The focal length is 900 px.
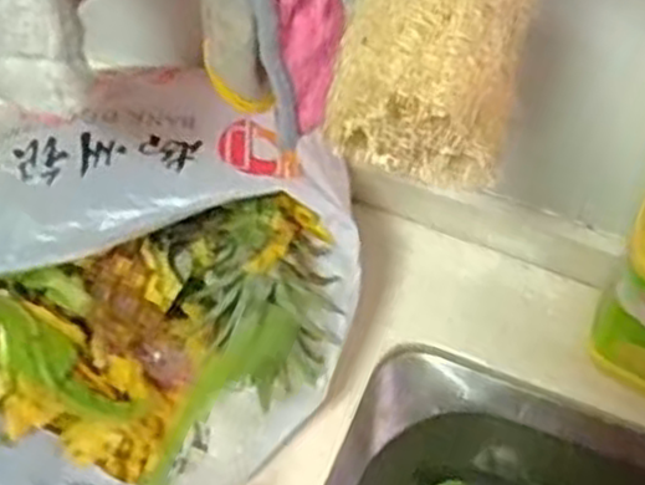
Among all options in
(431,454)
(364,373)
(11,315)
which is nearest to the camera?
(11,315)

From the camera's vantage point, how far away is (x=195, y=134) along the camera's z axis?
51.4cm

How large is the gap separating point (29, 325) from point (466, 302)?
0.976ft

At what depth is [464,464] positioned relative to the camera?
74.8 cm

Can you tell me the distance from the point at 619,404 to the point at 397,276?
175mm

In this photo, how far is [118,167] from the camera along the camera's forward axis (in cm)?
49.6

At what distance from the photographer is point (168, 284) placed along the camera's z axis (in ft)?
1.844

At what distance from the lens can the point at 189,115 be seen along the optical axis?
524mm

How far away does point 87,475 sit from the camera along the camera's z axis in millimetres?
554

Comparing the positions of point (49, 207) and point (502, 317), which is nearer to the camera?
point (49, 207)

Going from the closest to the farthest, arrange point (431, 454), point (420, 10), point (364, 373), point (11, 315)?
1. point (420, 10)
2. point (11, 315)
3. point (364, 373)
4. point (431, 454)

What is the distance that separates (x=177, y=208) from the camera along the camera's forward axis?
487 millimetres

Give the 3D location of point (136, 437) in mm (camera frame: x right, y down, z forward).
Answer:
(-116, 121, 576)

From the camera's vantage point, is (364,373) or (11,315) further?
(364,373)

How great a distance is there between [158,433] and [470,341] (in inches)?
8.77

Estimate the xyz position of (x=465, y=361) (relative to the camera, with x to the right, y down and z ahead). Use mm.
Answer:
(101, 83, 637)

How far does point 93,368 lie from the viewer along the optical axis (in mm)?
569

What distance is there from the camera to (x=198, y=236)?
582 mm

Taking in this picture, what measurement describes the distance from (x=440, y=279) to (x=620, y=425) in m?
0.157

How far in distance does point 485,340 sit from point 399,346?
0.063 meters

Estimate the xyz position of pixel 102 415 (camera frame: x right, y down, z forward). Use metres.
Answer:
(-0.136, 0.107, 0.570)

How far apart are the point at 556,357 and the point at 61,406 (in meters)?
0.332

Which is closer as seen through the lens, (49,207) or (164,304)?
(49,207)
